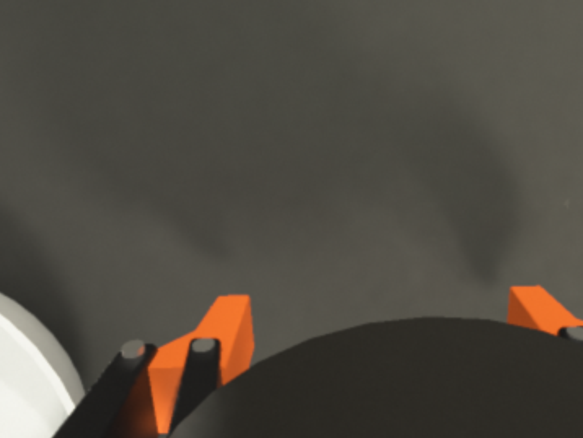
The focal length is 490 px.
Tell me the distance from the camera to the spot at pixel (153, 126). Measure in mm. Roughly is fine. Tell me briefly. Close to 153 mm.
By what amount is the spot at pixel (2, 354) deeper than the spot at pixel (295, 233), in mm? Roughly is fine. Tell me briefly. Approximately 31 mm.
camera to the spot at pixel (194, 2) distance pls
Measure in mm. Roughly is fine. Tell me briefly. About 139 mm from the camera.
